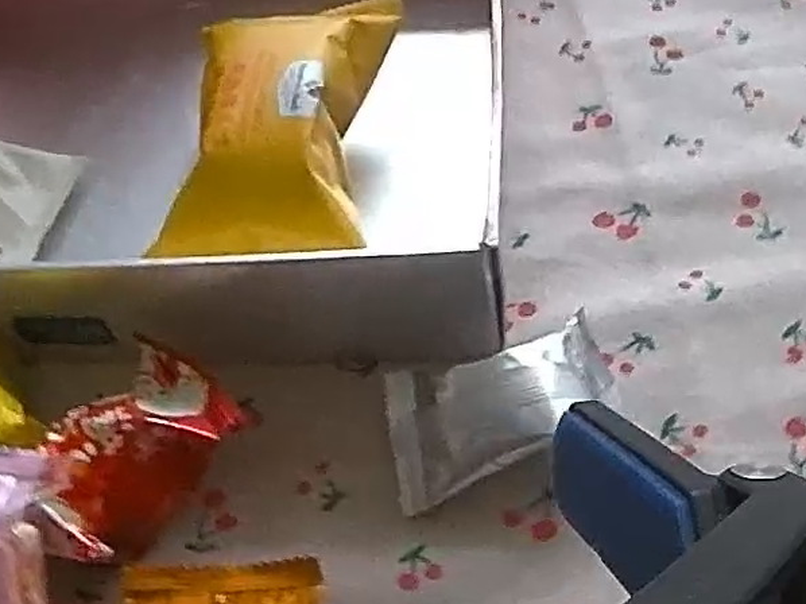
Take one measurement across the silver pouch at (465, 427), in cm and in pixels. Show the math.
Real size: about 5.3 cm
Edges: (389, 446), (594, 396)
Apparent size = sqrt((594 - 389)^2 + (446 - 396)^2) = 211 px
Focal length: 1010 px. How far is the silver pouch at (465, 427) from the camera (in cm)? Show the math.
Depth = focal length * real size / apparent size = 1010 * 5.3 / 211 = 25.4 cm
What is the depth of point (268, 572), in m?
0.223
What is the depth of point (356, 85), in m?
0.318
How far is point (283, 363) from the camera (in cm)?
27.9
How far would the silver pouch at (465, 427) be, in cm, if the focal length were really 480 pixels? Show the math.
Depth = focal length * real size / apparent size = 480 * 5.3 / 211 = 12.1 cm
